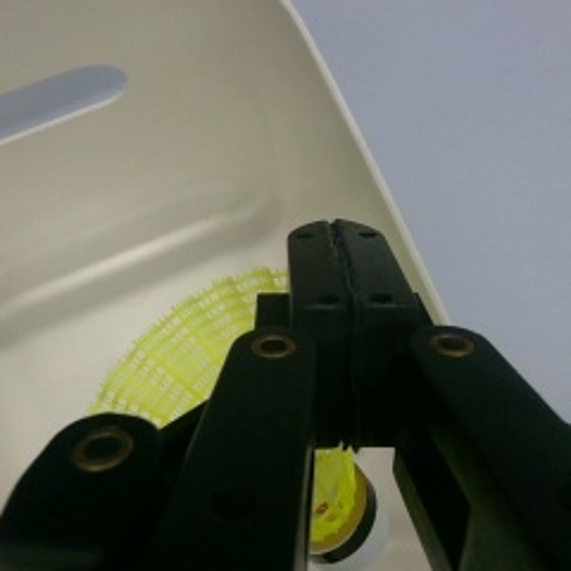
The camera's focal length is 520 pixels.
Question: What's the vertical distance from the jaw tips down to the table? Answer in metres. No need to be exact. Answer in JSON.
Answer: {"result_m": 0.16}

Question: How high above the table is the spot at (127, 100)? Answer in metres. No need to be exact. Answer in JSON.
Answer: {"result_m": 0.09}

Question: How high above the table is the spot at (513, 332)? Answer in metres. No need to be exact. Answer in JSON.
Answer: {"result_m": 0.00}

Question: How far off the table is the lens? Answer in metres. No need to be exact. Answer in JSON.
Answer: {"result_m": 0.27}

